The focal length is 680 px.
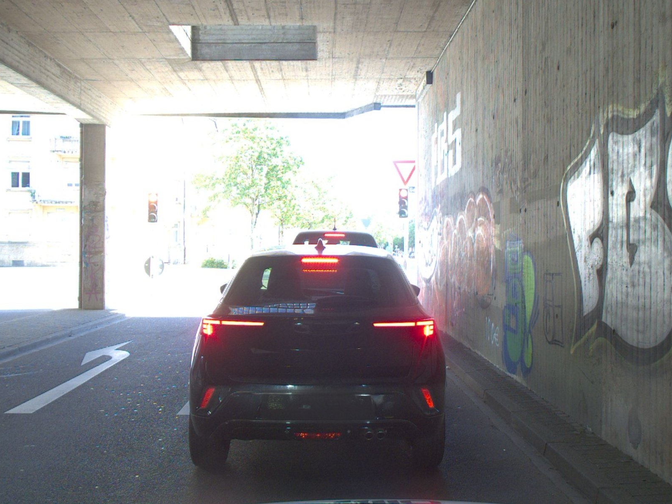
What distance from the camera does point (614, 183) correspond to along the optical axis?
5136 mm

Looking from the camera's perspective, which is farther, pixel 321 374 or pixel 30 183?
pixel 30 183

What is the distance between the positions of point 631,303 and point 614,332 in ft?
1.15

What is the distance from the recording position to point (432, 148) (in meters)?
13.7

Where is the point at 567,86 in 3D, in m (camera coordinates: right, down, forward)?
(2.10, -1.44, 6.11)

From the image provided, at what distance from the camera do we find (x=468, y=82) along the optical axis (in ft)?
34.0

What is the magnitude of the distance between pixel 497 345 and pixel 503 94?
301cm

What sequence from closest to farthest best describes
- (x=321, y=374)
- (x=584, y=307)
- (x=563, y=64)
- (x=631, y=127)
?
1. (x=321, y=374)
2. (x=631, y=127)
3. (x=584, y=307)
4. (x=563, y=64)

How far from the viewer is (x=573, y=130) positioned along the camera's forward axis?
601 centimetres

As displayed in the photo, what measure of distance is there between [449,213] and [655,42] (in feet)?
23.9

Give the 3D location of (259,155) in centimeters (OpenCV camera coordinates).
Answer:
(-623, -750, 5531)

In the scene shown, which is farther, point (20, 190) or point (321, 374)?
point (20, 190)

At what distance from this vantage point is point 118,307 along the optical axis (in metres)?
16.4

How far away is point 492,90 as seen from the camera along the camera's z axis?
885 centimetres

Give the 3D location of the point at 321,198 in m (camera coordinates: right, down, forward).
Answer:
(-1.66, -5.84, 77.53)

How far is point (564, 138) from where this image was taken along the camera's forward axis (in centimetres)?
622

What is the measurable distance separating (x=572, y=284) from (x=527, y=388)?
147 centimetres

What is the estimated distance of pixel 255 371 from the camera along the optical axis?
4416mm

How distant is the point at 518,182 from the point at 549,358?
200cm

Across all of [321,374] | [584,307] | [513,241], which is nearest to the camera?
[321,374]

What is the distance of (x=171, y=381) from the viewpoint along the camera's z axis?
7.92 metres

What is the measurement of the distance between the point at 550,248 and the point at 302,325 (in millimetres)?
3332

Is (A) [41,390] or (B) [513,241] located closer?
(A) [41,390]
